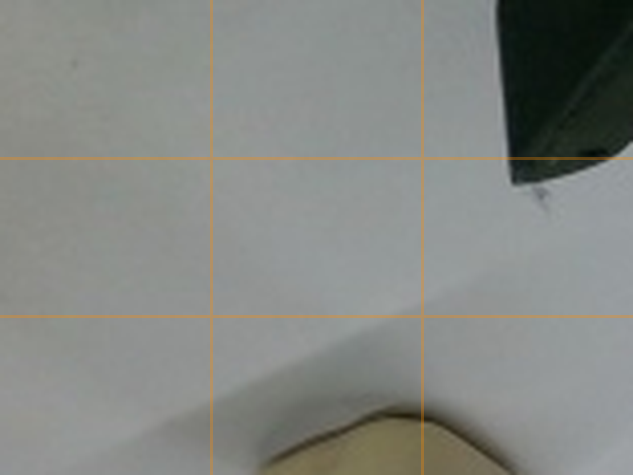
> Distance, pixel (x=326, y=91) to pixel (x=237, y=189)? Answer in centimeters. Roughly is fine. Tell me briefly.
The 3D distance between pixel (x=326, y=91) and pixel (x=237, y=189) comes to 4 cm.
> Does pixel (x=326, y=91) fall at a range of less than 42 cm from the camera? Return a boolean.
True
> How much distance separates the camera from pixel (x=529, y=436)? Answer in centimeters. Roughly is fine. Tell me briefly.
Pixel (x=529, y=436) sits 30 cm from the camera.
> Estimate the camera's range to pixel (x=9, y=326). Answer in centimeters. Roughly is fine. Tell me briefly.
Looking through the camera, pixel (x=9, y=326) is about 27 cm away.
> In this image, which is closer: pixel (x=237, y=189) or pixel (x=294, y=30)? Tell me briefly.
Looking at pixel (x=237, y=189) and pixel (x=294, y=30), the camera sits closer to pixel (x=294, y=30).
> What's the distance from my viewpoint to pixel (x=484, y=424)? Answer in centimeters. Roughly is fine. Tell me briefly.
In camera coordinates, pixel (x=484, y=424) has a depth of 29 cm.
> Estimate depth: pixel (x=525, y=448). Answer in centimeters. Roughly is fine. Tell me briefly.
From the viewpoint of this photo, pixel (x=525, y=448) is 30 cm away.
